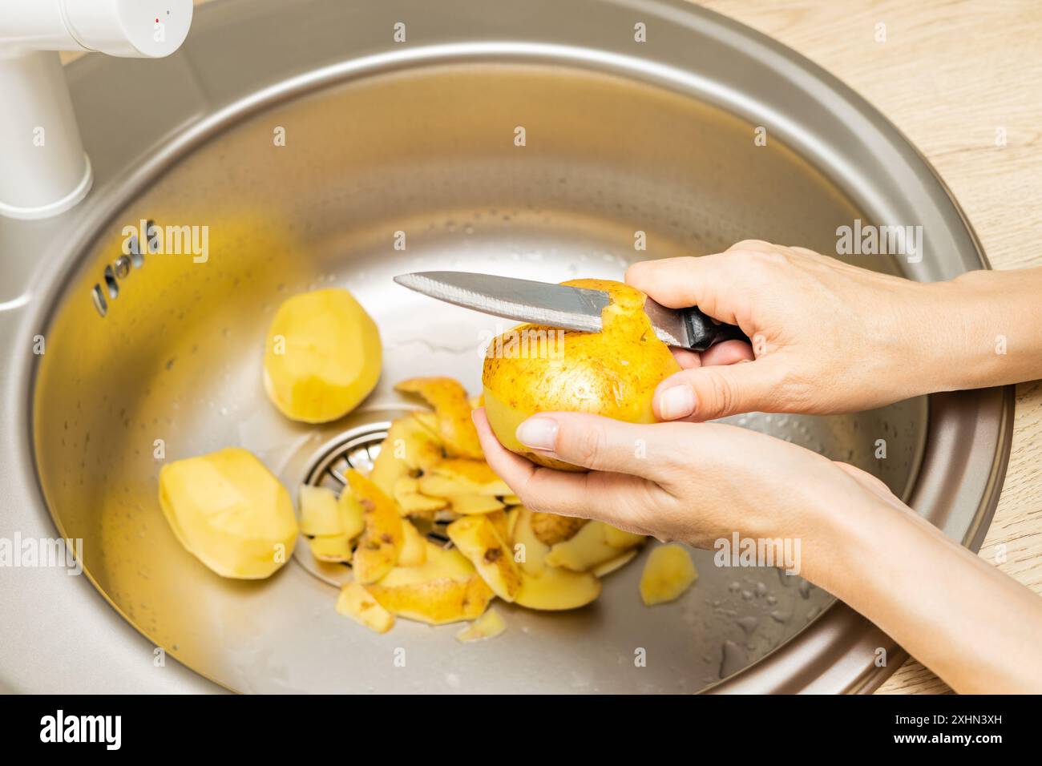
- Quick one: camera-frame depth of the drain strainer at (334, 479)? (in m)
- 0.708 metres
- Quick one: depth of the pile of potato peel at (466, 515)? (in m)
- 0.675 metres
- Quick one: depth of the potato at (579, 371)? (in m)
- 0.530 metres
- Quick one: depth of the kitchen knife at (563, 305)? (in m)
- 0.539 metres
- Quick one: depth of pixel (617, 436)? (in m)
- 0.504 metres
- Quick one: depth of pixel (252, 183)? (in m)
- 0.710 metres
